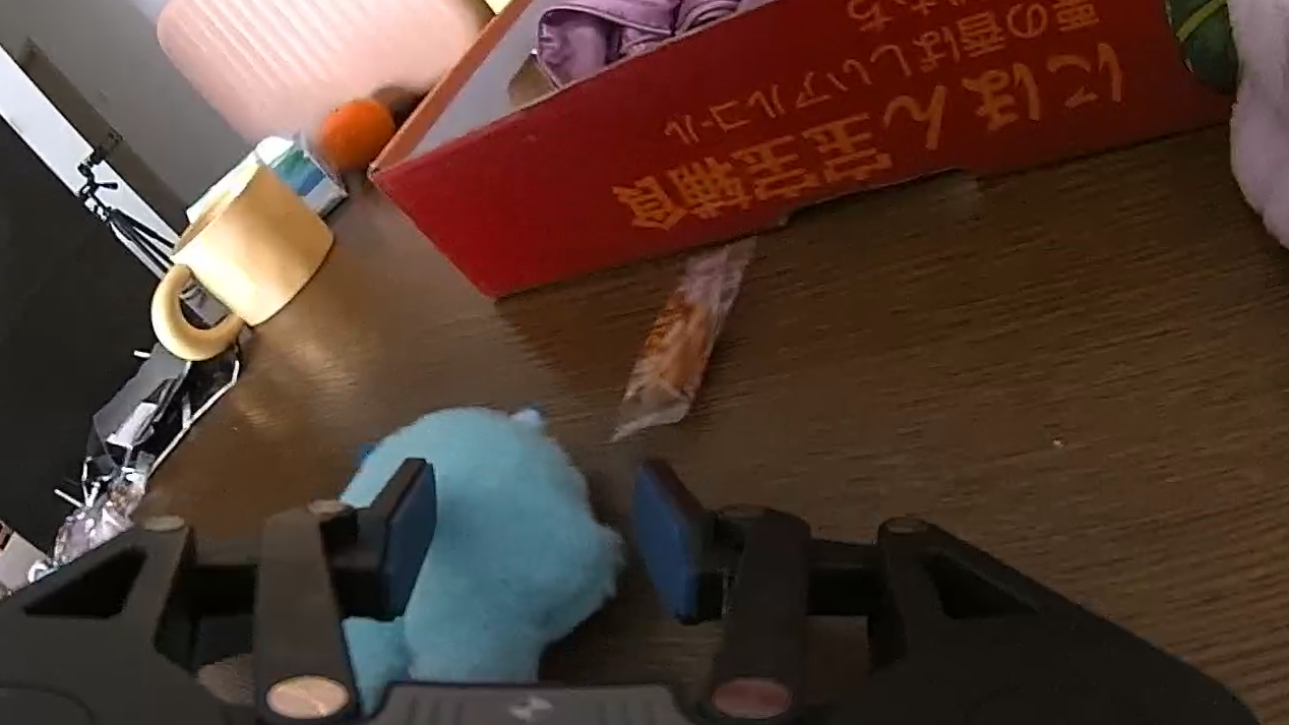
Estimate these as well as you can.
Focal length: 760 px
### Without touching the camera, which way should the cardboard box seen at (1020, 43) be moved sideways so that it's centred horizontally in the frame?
left

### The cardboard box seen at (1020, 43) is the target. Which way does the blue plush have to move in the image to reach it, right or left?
right

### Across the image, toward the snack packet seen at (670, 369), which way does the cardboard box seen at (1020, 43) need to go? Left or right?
left

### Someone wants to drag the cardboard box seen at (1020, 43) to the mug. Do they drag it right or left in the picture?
left

